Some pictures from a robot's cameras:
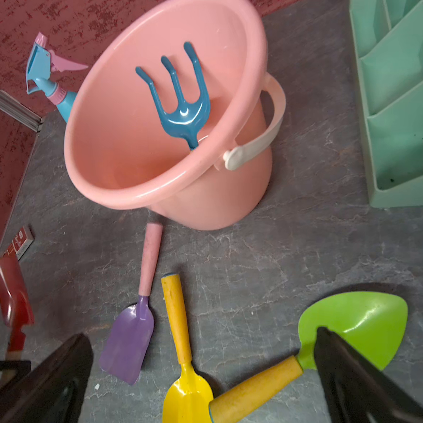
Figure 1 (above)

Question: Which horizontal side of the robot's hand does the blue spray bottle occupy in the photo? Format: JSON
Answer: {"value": "left"}

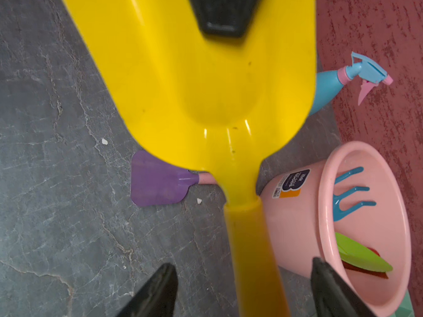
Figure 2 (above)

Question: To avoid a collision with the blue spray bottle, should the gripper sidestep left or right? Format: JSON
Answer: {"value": "left"}

